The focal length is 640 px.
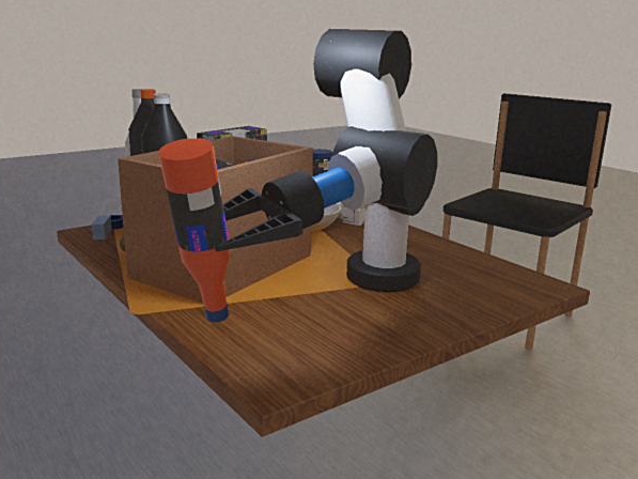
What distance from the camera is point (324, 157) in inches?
62.02

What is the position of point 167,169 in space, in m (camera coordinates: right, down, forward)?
(-0.164, -0.076, 0.689)

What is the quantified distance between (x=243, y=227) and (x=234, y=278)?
90 mm

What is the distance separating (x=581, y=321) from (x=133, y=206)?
80.29 inches

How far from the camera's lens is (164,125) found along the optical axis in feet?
3.94

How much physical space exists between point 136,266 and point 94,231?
27.2 centimetres

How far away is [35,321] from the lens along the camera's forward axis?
95.87 inches

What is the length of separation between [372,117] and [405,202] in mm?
134

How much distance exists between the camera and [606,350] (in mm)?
2334

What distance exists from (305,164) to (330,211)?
0.30m

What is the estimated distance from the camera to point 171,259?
107.8cm

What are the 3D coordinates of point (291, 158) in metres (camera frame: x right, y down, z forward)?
(-0.051, -0.148, 1.170)

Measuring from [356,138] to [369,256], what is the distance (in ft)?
1.06

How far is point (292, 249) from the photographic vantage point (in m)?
1.23

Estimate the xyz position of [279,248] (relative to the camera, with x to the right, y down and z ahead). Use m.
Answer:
(-0.074, 0.017, 1.196)

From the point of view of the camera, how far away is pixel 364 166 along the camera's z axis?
2.747ft

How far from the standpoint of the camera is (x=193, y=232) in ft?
2.37

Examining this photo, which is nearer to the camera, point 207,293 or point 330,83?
point 207,293

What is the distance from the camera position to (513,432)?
1845mm
